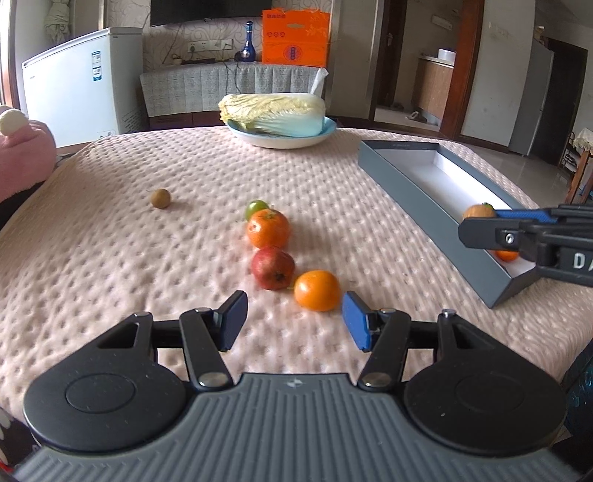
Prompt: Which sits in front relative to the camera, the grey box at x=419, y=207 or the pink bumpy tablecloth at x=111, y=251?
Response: the pink bumpy tablecloth

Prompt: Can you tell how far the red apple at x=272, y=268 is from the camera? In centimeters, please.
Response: about 20.6 centimeters

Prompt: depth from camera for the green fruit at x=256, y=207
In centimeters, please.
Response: about 27.1 centimeters

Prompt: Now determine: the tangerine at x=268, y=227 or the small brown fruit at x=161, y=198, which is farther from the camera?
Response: the small brown fruit

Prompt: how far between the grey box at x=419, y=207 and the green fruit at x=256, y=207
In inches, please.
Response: about 7.2 inches

